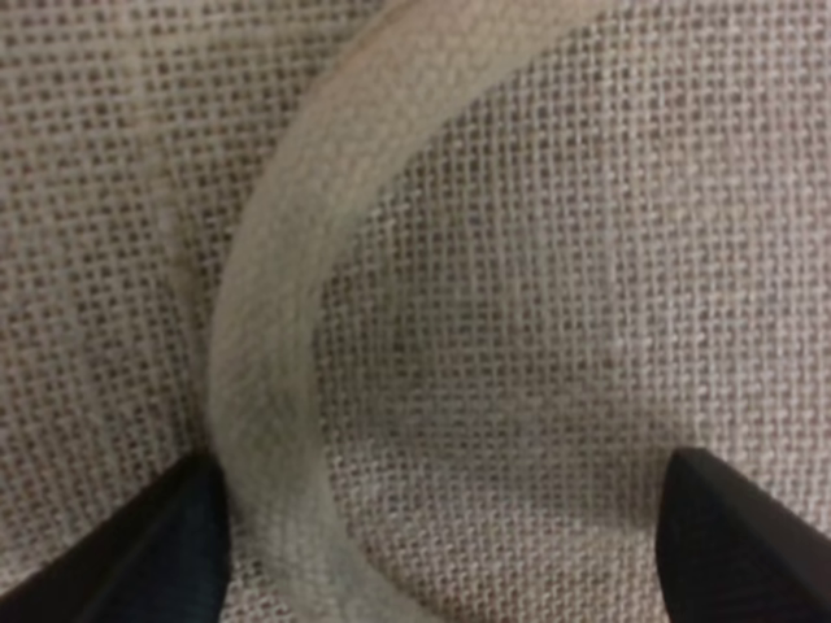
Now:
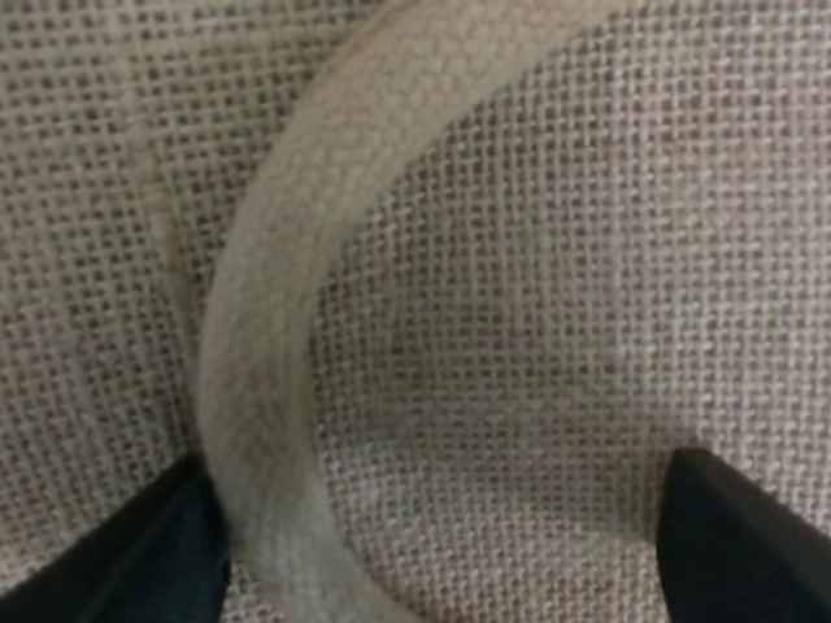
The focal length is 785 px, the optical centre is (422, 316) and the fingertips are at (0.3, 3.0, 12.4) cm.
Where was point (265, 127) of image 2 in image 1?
[269, 122]
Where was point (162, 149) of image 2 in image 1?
[170, 144]
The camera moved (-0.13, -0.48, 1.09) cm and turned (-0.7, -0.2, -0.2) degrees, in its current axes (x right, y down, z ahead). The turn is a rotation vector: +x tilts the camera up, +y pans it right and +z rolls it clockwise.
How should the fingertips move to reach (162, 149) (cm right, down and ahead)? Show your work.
In image 1: (170, 144)
Lens distortion: small, but the point shifts too little to triangulate reliably
Depth ≈ 10.6 cm
Right of the camera = (x − centre x) × depth ÷ focal length = (162 − 422) × 10.6 ÷ 785 = -3.5 cm
Down from the camera = (y − centre y) × depth ÷ focal length = (149 − 316) × 10.6 ÷ 785 = -2.3 cm
From the fingertips = (right, down, depth) − fingertips = (-3.5, -2.3, 10.6) − (0.3, 3.0, 12.4) = (-3.8, -5.3, -1.8) cm
Between the fingers? no
